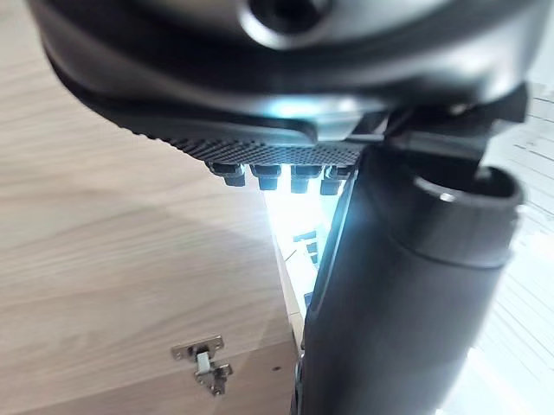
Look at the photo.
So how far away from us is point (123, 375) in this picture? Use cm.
That's 29.5 cm.
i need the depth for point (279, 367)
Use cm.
The depth is 34.7 cm.
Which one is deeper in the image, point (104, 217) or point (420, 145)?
Point (104, 217) is farther.
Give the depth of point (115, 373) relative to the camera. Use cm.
About 29.1 cm.
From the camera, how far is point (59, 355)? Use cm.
The camera is 26.7 cm from point (59, 355).
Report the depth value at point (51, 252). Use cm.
Its depth is about 22.9 cm.
